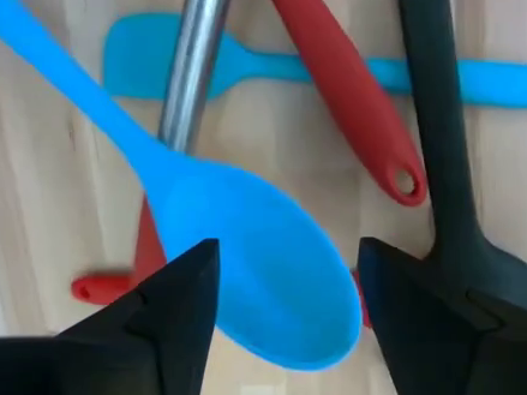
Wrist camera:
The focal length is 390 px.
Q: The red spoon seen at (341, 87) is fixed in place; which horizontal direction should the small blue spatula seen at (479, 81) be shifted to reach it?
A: Left
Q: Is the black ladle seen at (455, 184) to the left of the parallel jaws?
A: No
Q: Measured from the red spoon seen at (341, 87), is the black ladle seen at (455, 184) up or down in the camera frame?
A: Down
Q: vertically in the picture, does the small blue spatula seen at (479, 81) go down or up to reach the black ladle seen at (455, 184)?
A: Down
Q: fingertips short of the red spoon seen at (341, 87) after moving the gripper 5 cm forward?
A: Yes
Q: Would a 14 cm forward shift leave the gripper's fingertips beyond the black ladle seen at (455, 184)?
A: Yes
